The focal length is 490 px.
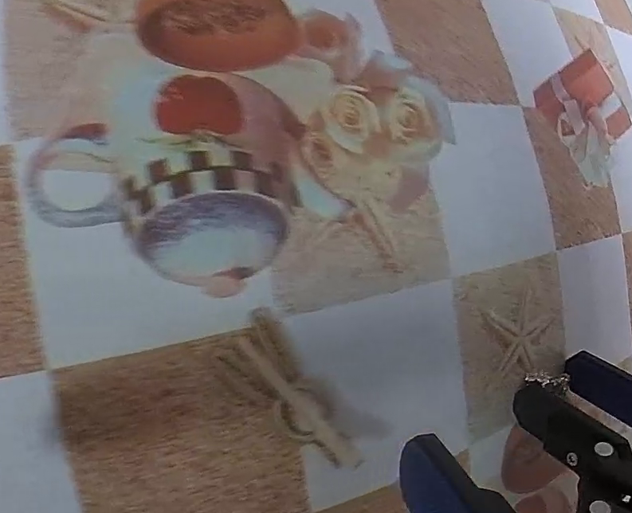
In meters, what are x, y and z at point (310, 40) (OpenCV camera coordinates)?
(0.001, -0.074, 0.157)

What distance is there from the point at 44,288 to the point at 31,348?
0.016 metres

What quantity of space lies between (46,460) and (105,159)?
85mm

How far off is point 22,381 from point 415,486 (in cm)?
10.2

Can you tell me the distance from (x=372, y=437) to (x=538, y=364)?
0.279 feet

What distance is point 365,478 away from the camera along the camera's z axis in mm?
148

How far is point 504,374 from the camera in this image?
7.00 inches

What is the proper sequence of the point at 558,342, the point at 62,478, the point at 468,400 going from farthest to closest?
the point at 558,342, the point at 468,400, the point at 62,478

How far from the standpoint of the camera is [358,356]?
15.0cm

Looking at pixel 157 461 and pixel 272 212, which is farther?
pixel 272 212

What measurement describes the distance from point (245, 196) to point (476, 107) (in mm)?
108

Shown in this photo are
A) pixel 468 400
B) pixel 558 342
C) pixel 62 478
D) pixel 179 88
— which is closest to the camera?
pixel 62 478

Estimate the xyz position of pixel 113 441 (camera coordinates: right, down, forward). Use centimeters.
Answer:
(-5.3, 5.0, 11.7)

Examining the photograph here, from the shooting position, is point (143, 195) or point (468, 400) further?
point (468, 400)

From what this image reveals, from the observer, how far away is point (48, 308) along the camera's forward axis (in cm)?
11.4

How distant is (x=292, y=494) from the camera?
13.7 centimetres

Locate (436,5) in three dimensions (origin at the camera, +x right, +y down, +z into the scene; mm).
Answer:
(57, -106, 187)

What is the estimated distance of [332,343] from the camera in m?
0.147

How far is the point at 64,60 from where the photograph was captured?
0.400 feet

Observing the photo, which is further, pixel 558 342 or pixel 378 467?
pixel 558 342

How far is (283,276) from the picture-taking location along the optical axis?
142 mm

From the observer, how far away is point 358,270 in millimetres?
153

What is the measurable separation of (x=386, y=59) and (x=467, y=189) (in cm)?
5.5
